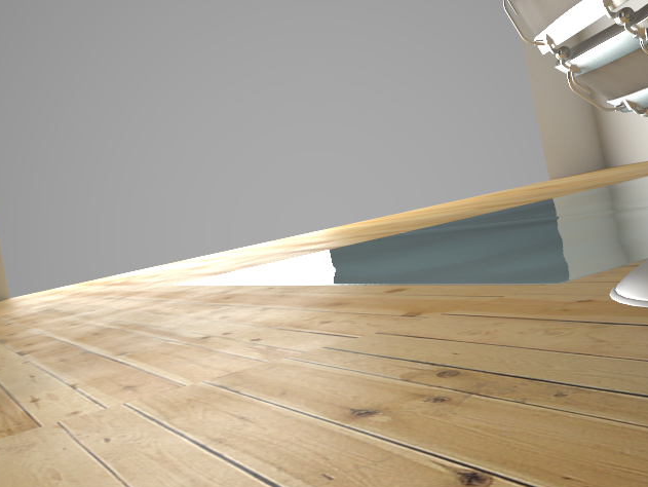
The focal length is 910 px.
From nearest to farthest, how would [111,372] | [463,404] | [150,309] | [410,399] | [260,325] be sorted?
[463,404] → [410,399] → [111,372] → [260,325] → [150,309]

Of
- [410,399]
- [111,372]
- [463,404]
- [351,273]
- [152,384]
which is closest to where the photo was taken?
[463,404]

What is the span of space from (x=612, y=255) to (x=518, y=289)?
1.03ft

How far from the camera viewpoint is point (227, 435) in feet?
3.20

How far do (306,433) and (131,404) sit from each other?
431mm

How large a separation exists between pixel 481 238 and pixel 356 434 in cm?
212

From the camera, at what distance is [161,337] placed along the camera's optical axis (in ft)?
6.55

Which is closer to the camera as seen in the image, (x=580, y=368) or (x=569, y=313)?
(x=580, y=368)

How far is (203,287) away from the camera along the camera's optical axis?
331 centimetres

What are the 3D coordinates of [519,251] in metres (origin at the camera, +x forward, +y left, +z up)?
(2.29, -0.49, -0.02)

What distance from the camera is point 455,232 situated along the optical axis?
349 cm

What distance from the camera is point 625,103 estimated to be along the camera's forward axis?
55.3 inches

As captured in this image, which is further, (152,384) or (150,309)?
(150,309)

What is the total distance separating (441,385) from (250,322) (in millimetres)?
988

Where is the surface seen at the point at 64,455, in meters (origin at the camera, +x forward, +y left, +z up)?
(1.04, 0.29, -0.24)

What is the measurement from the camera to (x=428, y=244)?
10.4 ft

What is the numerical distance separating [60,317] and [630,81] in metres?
2.40

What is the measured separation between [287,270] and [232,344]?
5.34ft

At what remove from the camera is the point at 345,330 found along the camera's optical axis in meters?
1.55

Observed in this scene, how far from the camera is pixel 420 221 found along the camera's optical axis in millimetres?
5056

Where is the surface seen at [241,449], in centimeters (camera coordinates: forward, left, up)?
(90, 8, -20)

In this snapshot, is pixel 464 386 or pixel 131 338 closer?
pixel 464 386

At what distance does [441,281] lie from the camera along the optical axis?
1.98 m
